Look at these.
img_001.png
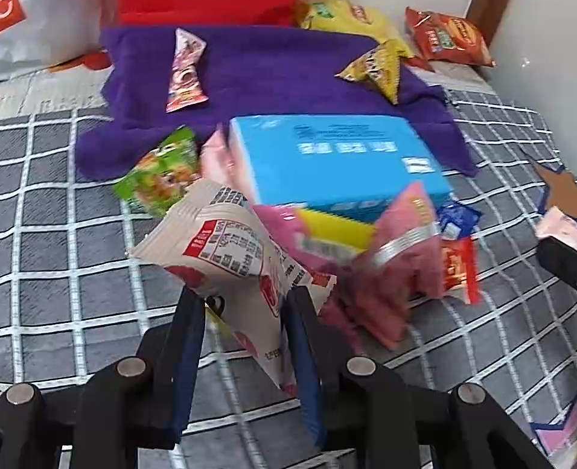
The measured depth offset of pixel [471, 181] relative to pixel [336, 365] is 286 millimetres.
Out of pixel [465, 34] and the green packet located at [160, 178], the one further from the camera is pixel [465, 34].
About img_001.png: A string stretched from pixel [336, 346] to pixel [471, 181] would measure 346 millimetres.
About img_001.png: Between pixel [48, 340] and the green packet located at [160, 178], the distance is 125 millimetres.
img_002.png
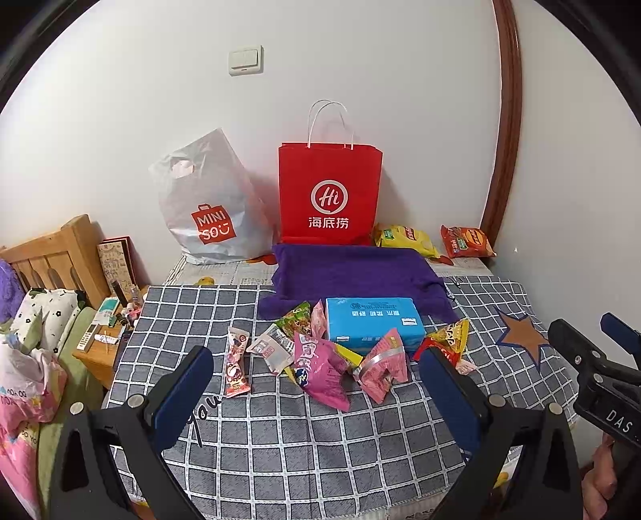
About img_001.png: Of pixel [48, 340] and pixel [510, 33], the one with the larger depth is pixel [510, 33].
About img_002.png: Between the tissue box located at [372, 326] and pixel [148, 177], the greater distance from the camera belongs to pixel [148, 177].
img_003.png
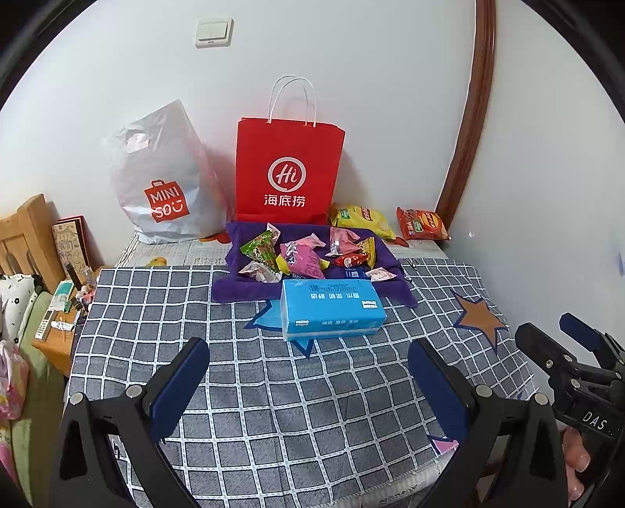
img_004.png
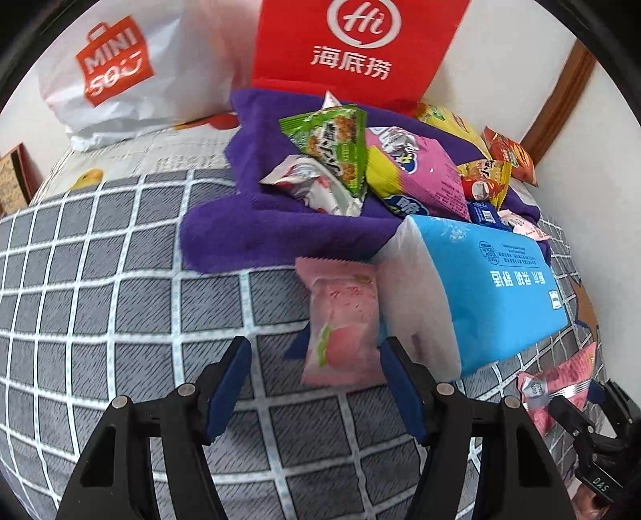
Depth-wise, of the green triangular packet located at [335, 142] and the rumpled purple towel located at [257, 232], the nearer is the rumpled purple towel.
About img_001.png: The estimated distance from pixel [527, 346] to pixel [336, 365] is 271 millimetres.
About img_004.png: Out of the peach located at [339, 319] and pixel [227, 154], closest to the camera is the peach located at [339, 319].
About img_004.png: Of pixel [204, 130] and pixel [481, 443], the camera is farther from pixel [204, 130].
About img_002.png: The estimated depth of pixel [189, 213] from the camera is 497 millimetres.
